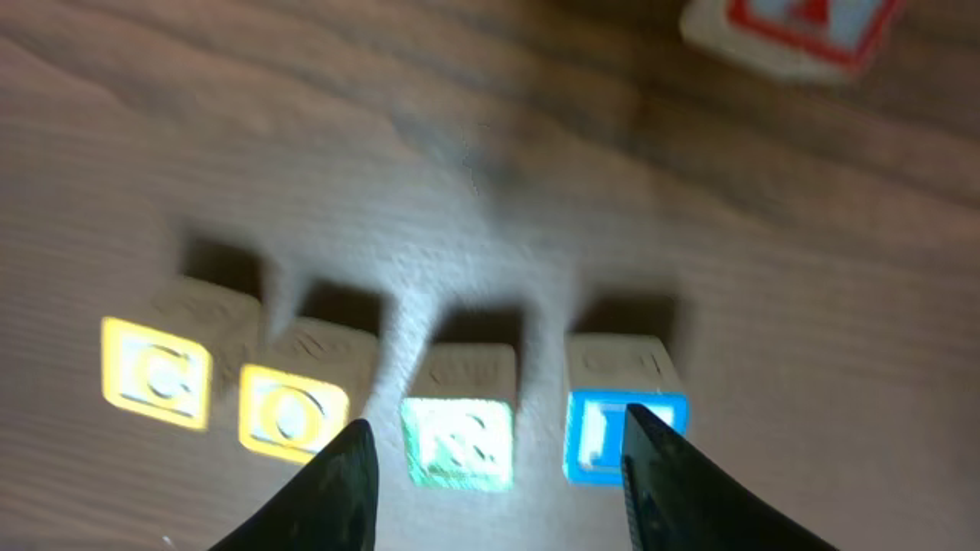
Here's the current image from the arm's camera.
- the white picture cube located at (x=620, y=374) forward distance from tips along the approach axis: 3.9 centimetres
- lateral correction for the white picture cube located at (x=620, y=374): right: 3.7 centimetres
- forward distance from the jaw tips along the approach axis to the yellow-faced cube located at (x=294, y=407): 3.8 centimetres
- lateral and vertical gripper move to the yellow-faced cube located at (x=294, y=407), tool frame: left: 5.3 centimetres, down: 2.0 centimetres
